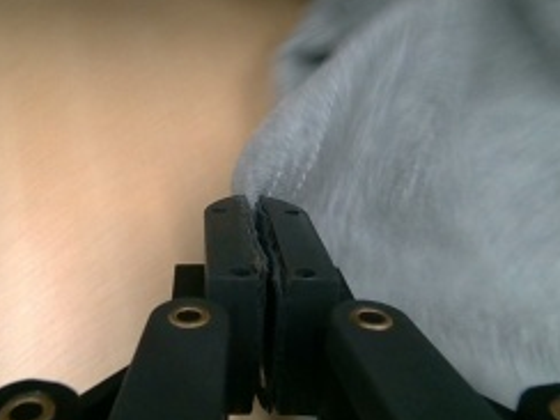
So how far away from us is pixel (288,253) in this picture? Reply in plain English.
Answer:
The estimated depth of pixel (288,253) from the camera is 0.090 metres.
Need depth of the shorts at (462,177) from the camera. Reply in plain English.
Answer:
By my estimate, the shorts at (462,177) are 0.188 metres from the camera.
Depth to pixel (97,411), please. Reply in plain English.
Answer:
Pixel (97,411) is at a depth of 0.061 metres.
Estimate depth: pixel (246,166). Reply in plain English.
Answer:
In camera coordinates, pixel (246,166) has a depth of 0.148 metres.
Estimate how far from the lens pixel (24,1) is. Reply in plain English.
Answer:
Pixel (24,1) is at a depth of 0.179 metres.
How far does pixel (542,198) lie from the point of view of this shot? Reply in plain English.
Answer:
Pixel (542,198) sits 0.190 metres from the camera.
How far from the camera would you say pixel (76,76) is? Reply in plain English.
Answer:
Pixel (76,76) sits 0.175 metres from the camera.
How far away from the viewer does pixel (437,212) sit? Reply in plain English.
Answer:
Along the camera's viewing axis, pixel (437,212) is 0.181 metres out.
